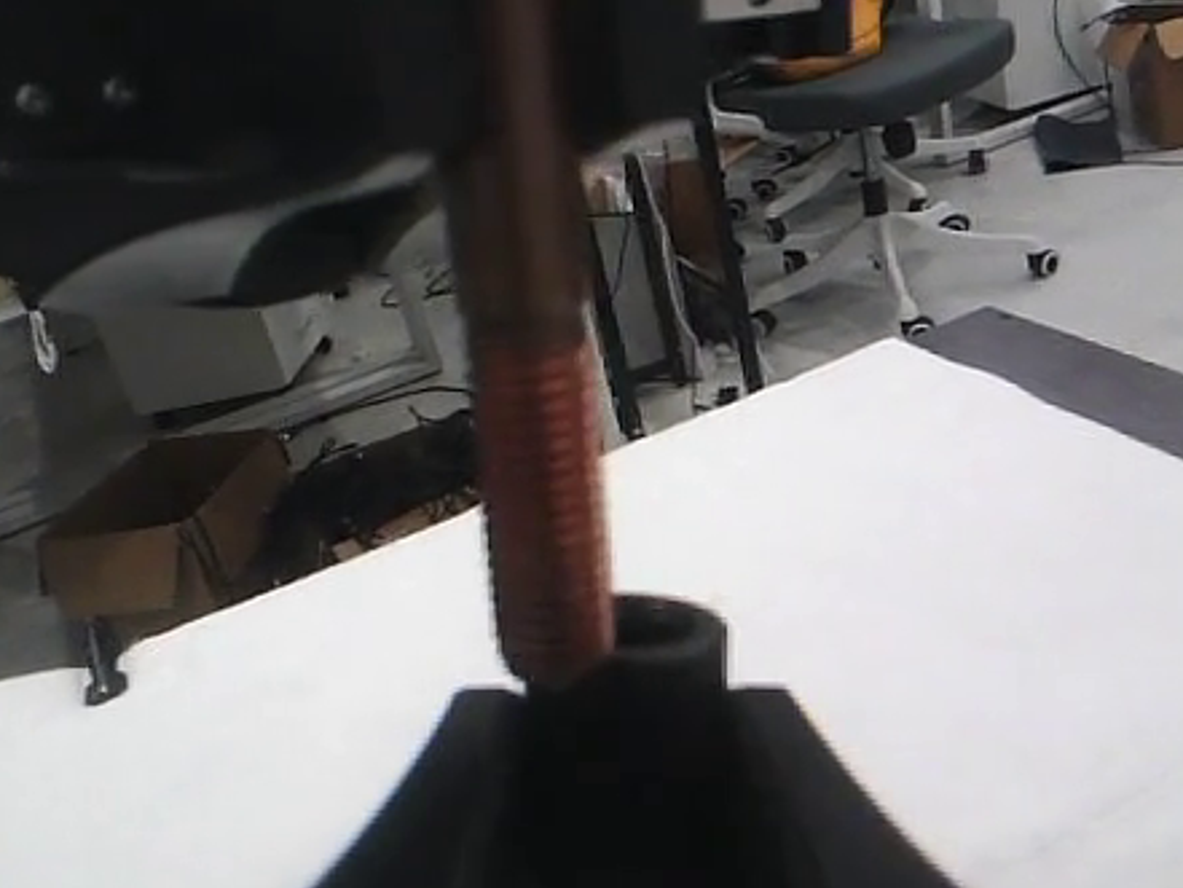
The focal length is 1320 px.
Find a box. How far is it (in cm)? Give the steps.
Position in the image: (156, 548)
Endpoints: (74, 617), (283, 450)
Size in the image = sqrt((283 - 74)^2 + (617 - 450)^2) = 268 px
True size: about 42.7 cm
Depth = focal length * true size / size in the image = 1320 * 42.7 / 268 = 210.3 cm
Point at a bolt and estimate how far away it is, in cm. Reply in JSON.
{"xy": [33, 100], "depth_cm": 12.7}
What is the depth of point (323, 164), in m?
0.10
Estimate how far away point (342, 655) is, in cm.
67.2
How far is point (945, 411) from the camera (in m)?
0.76
